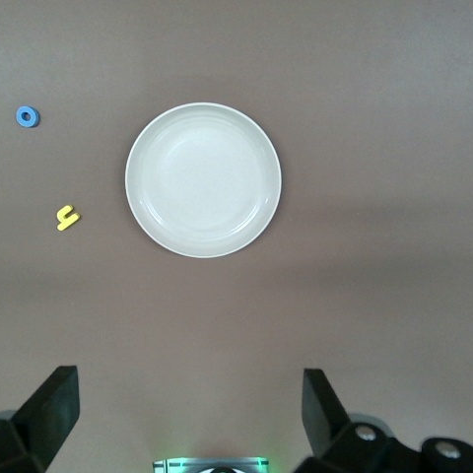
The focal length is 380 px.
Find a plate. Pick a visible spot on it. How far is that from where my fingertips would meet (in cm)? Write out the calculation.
Where the fingertips would meet: pixel (194, 376), depth ~ 16.4 cm
Plate: pixel (202, 172), depth ~ 50.2 cm
Ahead = object depth - fingertip depth = 50.2 - 16.4 = 33.8 cm
Right of the fingertips ~ -1.1 cm
Down from the fingertips ~ -14.5 cm
Straight-line distance = sqrt(ahead**2 + right**2 + down**2) = sqrt(33.8**2 + (-1.1)**2 + (-14.5)**2) = 36.8 cm
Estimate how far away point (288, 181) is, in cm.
50.9
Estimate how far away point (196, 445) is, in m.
0.64
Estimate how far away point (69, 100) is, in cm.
47.7
